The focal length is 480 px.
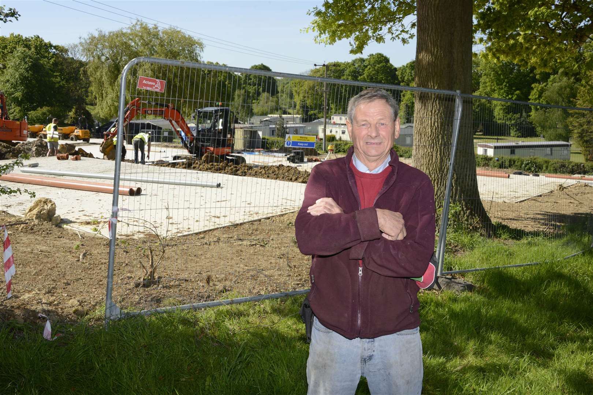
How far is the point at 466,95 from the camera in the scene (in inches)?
230

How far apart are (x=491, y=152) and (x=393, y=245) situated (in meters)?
7.27

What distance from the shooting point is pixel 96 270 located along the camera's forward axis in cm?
575

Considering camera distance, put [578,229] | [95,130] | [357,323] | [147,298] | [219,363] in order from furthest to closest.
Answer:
[95,130]
[578,229]
[147,298]
[219,363]
[357,323]

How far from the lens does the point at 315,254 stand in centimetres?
207

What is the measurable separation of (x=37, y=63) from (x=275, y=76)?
2599 inches

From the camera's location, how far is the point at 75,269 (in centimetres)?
571

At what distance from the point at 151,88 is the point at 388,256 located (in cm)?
257

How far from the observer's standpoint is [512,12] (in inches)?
436

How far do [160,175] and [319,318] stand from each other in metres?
14.3

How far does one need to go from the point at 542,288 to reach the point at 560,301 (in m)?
0.35

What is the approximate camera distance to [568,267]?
645 centimetres

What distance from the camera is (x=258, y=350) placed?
3.75m

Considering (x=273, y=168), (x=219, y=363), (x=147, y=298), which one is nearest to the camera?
(x=219, y=363)

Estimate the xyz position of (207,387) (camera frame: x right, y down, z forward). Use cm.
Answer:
(-60, 129, 322)

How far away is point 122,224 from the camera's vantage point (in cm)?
866

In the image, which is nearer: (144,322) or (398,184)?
(398,184)

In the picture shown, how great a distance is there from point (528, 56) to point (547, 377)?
12650 millimetres

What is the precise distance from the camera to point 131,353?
350cm

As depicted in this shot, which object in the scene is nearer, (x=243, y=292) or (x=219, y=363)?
(x=219, y=363)

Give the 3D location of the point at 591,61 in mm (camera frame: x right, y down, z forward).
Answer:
(8638, -3979, 13922)

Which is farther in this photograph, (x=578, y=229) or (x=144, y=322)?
(x=578, y=229)

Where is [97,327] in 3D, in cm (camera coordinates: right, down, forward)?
(-163, 107, 391)
